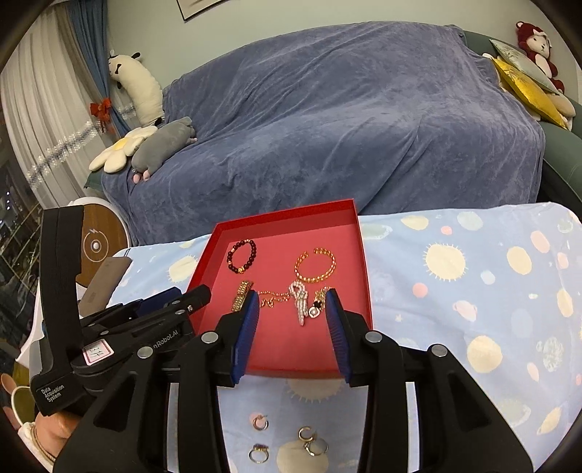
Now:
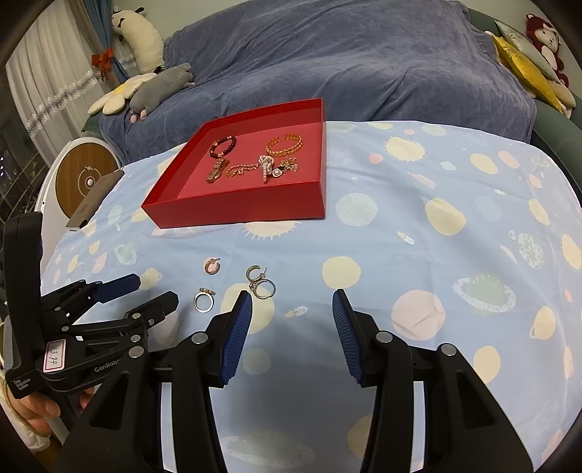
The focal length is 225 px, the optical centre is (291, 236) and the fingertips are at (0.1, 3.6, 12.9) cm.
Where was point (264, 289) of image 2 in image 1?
[316, 446]
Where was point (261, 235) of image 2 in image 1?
[308, 398]
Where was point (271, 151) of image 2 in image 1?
[302, 276]
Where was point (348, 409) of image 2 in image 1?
out of view
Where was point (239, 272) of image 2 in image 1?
[290, 431]
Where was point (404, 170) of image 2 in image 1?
[449, 303]
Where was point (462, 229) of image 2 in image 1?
[498, 365]
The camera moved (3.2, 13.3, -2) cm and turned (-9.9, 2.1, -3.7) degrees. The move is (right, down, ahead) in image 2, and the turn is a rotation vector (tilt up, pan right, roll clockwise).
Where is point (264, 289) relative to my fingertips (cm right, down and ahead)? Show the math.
Match in image 1: (316, 446)
Lens distortion: too large to triangulate
Estimated depth: about 20.1 cm
Right of the camera: about -2.5 cm
Down from the camera: about 4.9 cm
From the fingertips = (right, down, depth) - fingertips = (-2.5, 4.9, 20.1) - (0.1, 3.6, 12.9) = (-2.6, 1.3, 7.2) cm
Between the fingers? no
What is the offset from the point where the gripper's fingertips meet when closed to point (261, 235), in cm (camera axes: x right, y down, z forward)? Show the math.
Match in image 1: (308, 398)
Lens distortion: too large to triangulate
Estimated depth: about 23.7 cm
Right of the camera = (x - centre x) * depth / focal length = (261 - 291) * 23.7 / 225 = -3.2 cm
Down from the camera = (y - centre y) * depth / focal length = (235 - 236) * 23.7 / 225 = -0.1 cm
From the fingertips = (right, down, depth) - fingertips = (-3.2, -0.1, 23.7) - (0.1, 3.6, 12.9) = (-3.3, -3.7, 10.8) cm
Between the fingers? no
